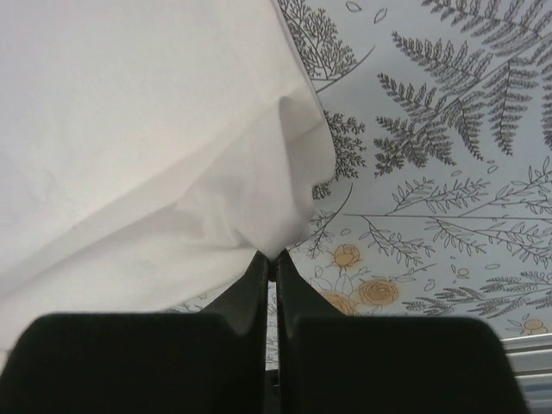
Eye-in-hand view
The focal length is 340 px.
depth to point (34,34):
18 cm
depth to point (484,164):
17 cm
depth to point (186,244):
23 cm
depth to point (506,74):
15 cm
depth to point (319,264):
23 cm
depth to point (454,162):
17 cm
